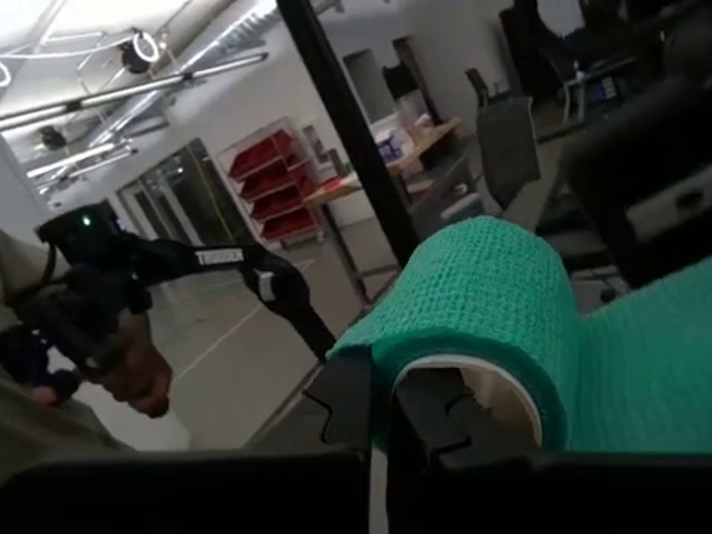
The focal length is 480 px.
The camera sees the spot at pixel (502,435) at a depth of 2.4 in.
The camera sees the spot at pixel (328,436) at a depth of 2.4 in.
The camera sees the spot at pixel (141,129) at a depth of 217.7 in.
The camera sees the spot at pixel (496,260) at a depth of 4.4 in.
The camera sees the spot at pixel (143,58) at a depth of 175.6 in.
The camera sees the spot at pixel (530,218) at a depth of 49.3 in.
